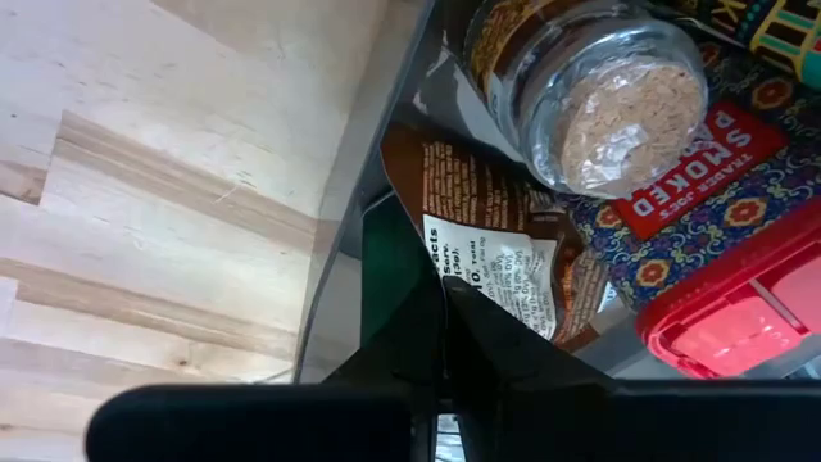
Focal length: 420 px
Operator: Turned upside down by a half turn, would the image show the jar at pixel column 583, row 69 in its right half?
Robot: no
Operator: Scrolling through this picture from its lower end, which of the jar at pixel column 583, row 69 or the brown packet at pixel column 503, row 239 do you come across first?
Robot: the brown packet
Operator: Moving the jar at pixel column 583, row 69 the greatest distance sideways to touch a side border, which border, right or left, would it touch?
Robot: left
